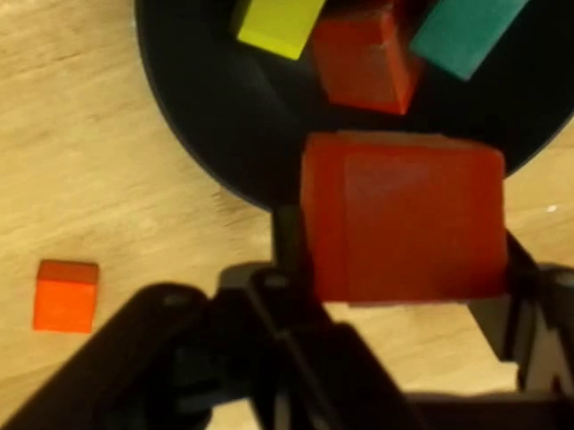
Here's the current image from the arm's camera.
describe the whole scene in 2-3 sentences The view looks down at a light wooden surface with a round black dish at the top holding yellow, red and green blocks. A dark gripper in the foreground has a red block between its fingers, close to the camera. Another small orange-red block sits on the surface at the left.
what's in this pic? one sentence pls A black gripper holds a red block near a round black dish with colored blocks in it, while a small orange-red block sits on the table.
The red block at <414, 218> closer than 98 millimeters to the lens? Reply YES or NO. NO
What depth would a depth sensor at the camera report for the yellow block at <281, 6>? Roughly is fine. It's roughly 250 millimeters from the lens.
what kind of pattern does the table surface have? Light wood grain
